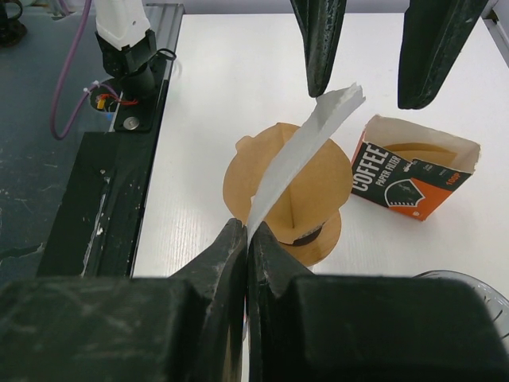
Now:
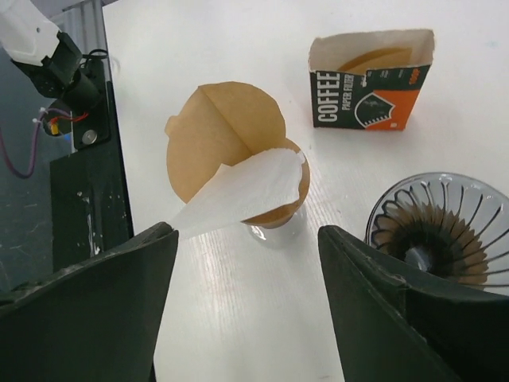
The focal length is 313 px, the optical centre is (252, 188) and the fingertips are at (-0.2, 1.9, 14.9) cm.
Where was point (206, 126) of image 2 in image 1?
[270, 158]
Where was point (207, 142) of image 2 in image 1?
[265, 171]
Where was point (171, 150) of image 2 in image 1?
[233, 165]
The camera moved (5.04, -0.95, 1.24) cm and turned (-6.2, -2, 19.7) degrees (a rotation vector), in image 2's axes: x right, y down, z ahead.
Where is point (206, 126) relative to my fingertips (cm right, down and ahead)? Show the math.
In image 1: (270, 158)
Lens distortion: small
With the camera's turn undone = (270, 158) rotated by (6.2, 2, -19.7) degrees = (264, 118)
Parallax in x = 264 - 206 = 58 px
Pixels from centre = 264 - 252 = 12 px
Depth = (focal length * move right - pixels from centre * move ahead) / parallax = (313 * 5.04 - 12 * 1.24) / 58 = (1577.52 - 14.88) / 58 = 1562.64 / 58 = 26.9 cm
Right of the camera = (x - centre x) * depth / focal length = (206 - 252) * 26.9 / 313 = -4.0 cm
Down from the camera = (y - centre y) * depth / focal length = (126 - 188) * 26.9 / 313 = -5.3 cm
Offset = (right, down, depth) - fingertips = (-4.0, -5.3, 26.9) - (-0.2, 1.9, 14.9) = (-3.8, -7.2, 12.0) cm
If I closed now, would that point be between the fingertips? no
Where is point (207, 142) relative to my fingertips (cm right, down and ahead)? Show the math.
In image 1: (265, 171)
Lens distortion: small
With the camera's turn undone = (265, 171) rotated by (6.2, 2, -19.7) degrees = (264, 132)
Parallax in x = 264 - 207 = 57 px
Pixels from centre = 264 - 252 = 12 px
Depth = (focal length * move right - pixels from centre * move ahead) / parallax = (313 * 5.04 - 12 * 1.24) / 57 = (1577.52 - 14.88) / 57 = 1562.64 / 57 = 27.4 cm
Right of the camera = (x - centre x) * depth / focal length = (207 - 252) * 27.4 / 313 = -3.9 cm
Down from the camera = (y - centre y) * depth / focal length = (142 - 188) * 27.4 / 313 = -4.0 cm
Offset = (right, down, depth) - fingertips = (-3.9, -4.0, 27.4) - (-0.2, 1.9, 14.9) = (-3.7, -5.9, 12.5) cm
If I closed now, would that point be between the fingertips? no
